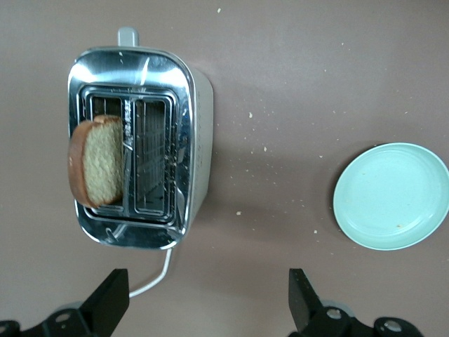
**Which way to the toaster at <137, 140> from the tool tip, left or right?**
left

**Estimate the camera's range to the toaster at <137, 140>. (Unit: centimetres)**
33

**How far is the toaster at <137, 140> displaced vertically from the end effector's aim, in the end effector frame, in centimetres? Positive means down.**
-8

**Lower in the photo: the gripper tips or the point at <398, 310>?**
the point at <398, 310>

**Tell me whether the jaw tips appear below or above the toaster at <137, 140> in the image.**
below

